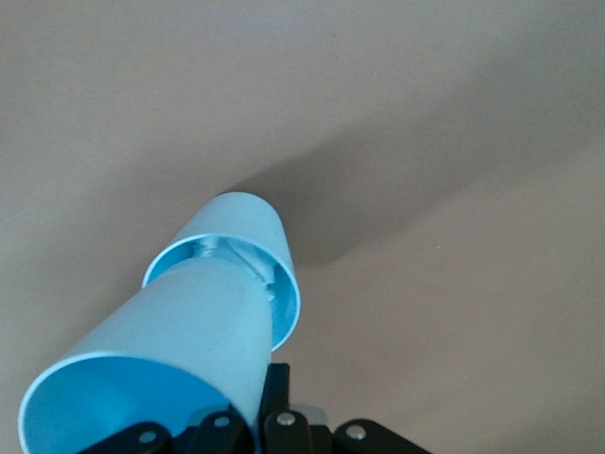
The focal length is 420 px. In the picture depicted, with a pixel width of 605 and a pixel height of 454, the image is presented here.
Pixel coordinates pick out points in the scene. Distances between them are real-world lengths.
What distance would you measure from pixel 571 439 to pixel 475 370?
0.11 meters

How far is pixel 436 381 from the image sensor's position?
32.7cm

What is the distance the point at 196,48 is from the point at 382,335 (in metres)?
0.23

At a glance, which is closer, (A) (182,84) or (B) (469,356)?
(A) (182,84)

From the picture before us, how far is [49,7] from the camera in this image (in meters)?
0.21

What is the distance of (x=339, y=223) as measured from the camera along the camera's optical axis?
26.9 cm

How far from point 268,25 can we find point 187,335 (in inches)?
6.59

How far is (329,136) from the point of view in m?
0.25

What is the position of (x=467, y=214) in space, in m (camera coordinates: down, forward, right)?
(-0.008, 0.269, 0.105)

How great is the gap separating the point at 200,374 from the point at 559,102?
0.794ft

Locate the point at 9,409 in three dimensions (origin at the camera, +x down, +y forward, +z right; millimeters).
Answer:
(145, 325, -232)

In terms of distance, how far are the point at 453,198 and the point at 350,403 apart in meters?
0.18

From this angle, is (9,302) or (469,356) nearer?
(9,302)

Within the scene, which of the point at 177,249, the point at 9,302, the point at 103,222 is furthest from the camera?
the point at 9,302

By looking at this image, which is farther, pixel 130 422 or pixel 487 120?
pixel 487 120

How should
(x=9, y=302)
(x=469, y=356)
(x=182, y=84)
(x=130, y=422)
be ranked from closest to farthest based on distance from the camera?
(x=130, y=422) → (x=182, y=84) → (x=9, y=302) → (x=469, y=356)

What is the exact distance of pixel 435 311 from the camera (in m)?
0.30

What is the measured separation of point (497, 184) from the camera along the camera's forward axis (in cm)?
26.2

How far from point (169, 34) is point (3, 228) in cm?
16.2

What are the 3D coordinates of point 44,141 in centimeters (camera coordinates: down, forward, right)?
(-4.9, 23.8, -14.9)

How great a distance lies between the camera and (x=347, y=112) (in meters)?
0.24

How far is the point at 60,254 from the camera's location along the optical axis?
0.880ft

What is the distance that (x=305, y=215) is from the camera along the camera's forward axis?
0.27m
